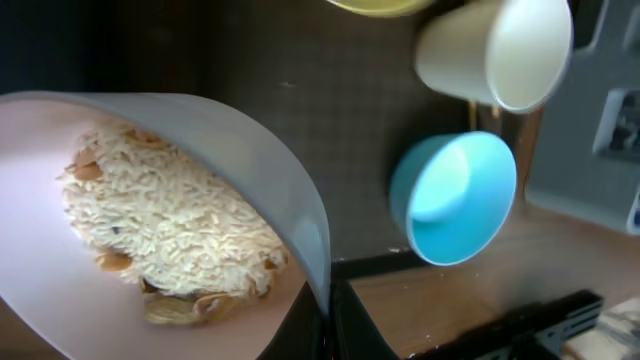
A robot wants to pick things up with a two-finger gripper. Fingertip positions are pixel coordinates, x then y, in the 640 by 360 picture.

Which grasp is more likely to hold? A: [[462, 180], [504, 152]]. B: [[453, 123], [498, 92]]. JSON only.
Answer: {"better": "A", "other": "finger_hits_object"}

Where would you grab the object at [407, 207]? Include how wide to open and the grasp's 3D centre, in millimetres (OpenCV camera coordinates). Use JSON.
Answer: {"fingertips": [[392, 258], [430, 219]], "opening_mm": 51, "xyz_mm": [83, 54, 301]}

